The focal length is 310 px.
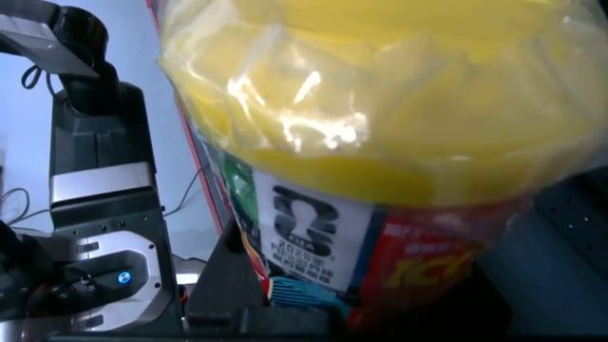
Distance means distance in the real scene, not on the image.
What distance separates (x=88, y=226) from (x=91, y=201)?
3.7 cm

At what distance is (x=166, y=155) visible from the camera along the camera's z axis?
1463 mm

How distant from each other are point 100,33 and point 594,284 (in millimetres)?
711

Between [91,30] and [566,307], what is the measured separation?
0.69 m

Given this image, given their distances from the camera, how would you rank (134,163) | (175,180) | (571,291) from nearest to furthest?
(571,291)
(134,163)
(175,180)

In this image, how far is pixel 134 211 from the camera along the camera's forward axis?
493 millimetres

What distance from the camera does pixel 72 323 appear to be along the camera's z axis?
1.227 ft

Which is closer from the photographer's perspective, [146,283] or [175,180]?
[146,283]

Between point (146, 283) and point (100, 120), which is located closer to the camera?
point (146, 283)

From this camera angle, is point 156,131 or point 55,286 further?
point 156,131

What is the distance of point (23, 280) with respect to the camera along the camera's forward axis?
310mm

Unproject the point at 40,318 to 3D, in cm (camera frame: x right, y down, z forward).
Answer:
(-29.7, 16.8, 35.1)

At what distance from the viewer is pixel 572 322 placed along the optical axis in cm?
30.8

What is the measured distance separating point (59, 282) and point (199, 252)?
0.88 m

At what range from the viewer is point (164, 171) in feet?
4.65

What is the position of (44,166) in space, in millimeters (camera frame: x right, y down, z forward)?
(-1304, -21, 1559)

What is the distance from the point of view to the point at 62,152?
1.632 feet

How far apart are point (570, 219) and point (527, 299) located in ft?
0.35

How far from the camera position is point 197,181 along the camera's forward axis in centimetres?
139.1

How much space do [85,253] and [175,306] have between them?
14.4 centimetres

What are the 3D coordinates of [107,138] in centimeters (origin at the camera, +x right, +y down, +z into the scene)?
(-33.4, -5.6, 53.1)

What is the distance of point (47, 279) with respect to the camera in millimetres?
339

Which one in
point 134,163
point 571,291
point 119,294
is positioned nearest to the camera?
point 571,291
